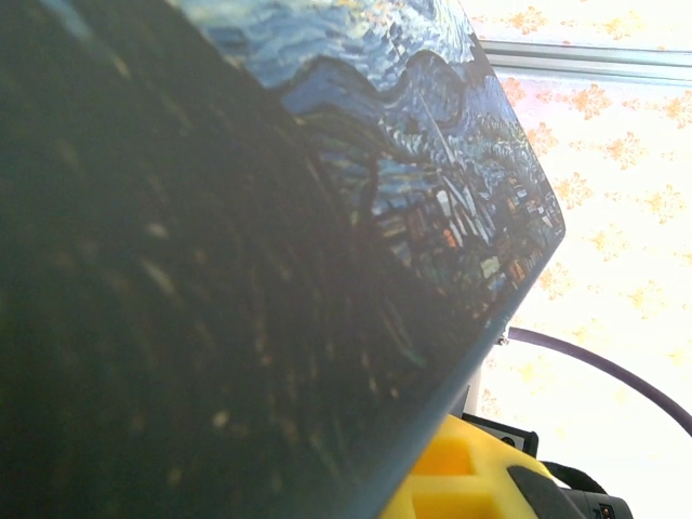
**Question:** Find the depth of point column 266, row 101. Give it in m.
**Answer:** 0.054 m

**Question:** Tell me the depth offset from point column 496, row 454 to point column 674, row 389. Give it in m.
**Answer:** 0.510 m

**Question:** Does point column 587, row 500 appear closer to the camera than point column 566, row 277 in this picture? Reply YES or NO.
**Answer:** YES

**Question:** Is the gap between the camera and point column 566, row 154 smaller than 0.8 m? Reply YES or NO.
**Answer:** YES

**Question:** Range to point column 595, row 72 (m)?
**Answer:** 0.642 m

**Question:** How much is the distance from point column 674, row 389 to point column 587, row 500 (m)?
**Answer:** 0.504 m

